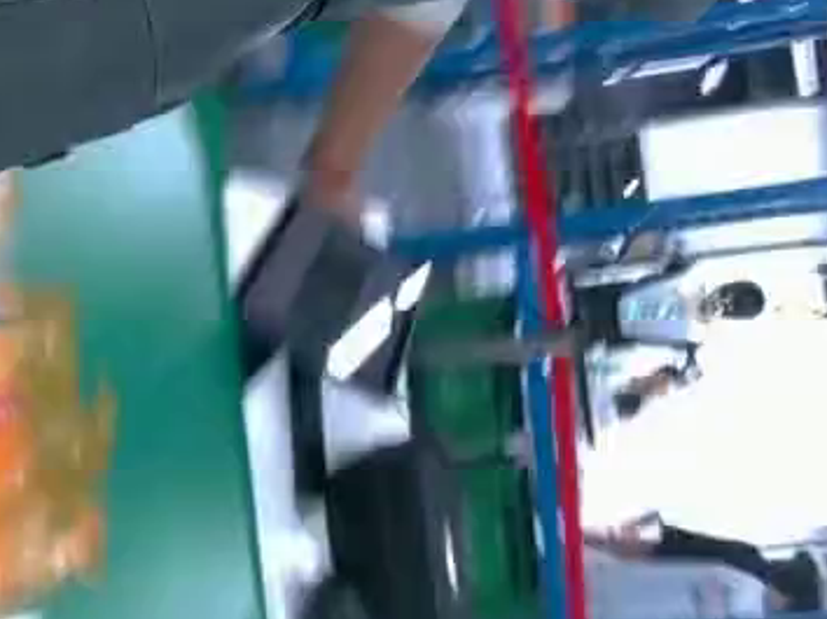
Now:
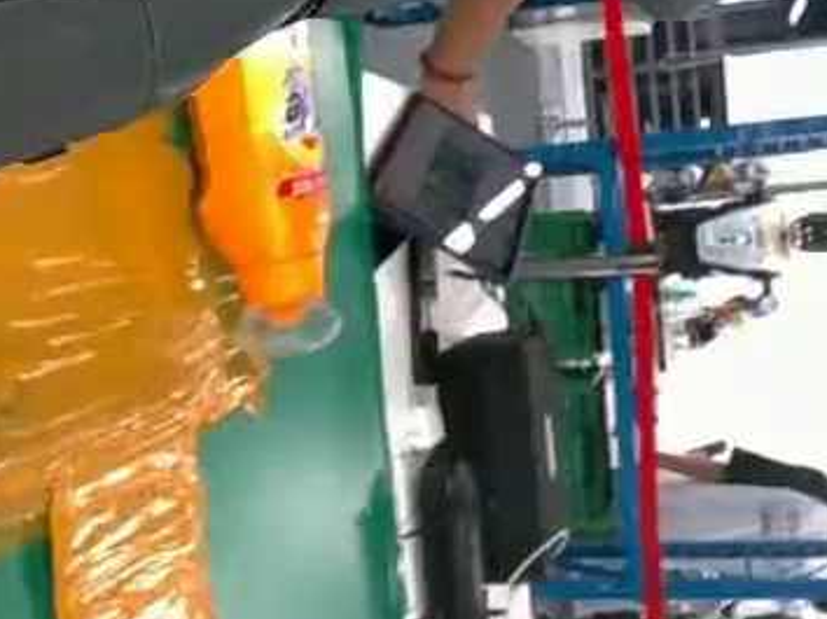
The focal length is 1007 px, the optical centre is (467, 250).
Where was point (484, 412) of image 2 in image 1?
[376, 529]
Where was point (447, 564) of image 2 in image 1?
out of view
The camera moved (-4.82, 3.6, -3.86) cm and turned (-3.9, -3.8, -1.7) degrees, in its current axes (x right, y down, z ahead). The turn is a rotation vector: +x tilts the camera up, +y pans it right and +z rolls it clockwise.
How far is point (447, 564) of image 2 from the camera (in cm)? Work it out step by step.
Match in image 1: out of view, so can't triangulate
Depth ≈ 91.3 cm
